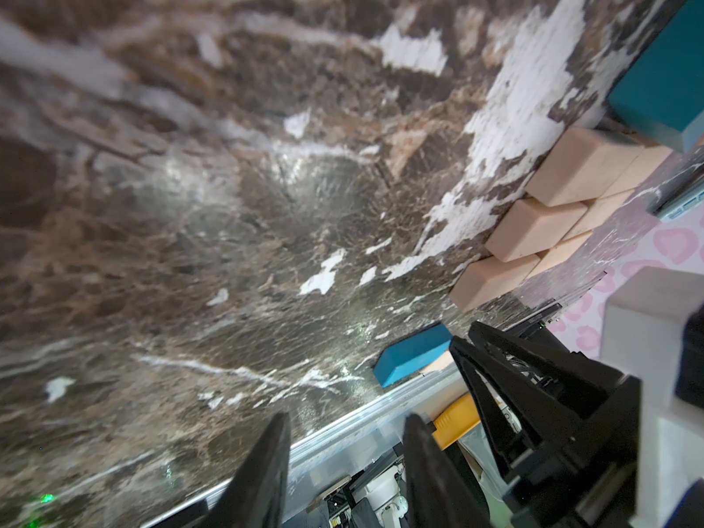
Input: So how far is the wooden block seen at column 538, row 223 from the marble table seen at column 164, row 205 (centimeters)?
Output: Roughly 15.4 cm.
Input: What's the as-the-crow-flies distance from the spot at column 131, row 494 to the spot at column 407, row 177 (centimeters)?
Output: Roughly 19.9 cm.
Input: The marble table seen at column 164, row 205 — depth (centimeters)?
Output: Roughly 6.1 cm.
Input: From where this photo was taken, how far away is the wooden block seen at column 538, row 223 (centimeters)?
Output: Roughly 14.4 cm.
